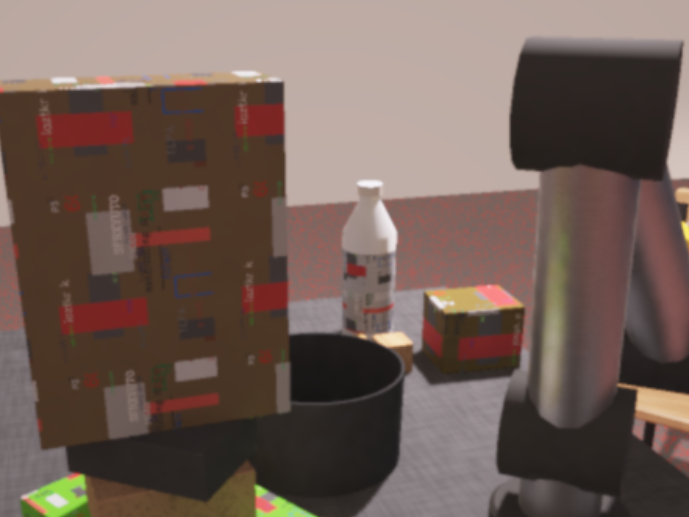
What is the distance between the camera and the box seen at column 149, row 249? 53.5 cm
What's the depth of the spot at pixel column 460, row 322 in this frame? 104.6 cm
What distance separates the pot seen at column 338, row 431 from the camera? 78.4 cm
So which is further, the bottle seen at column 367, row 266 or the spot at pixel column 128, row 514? the bottle seen at column 367, row 266
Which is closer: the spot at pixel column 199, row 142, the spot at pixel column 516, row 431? the spot at pixel column 199, row 142
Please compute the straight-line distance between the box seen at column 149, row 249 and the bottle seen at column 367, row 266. 60.0 cm
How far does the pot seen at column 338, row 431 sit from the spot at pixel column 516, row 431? 17.1 cm
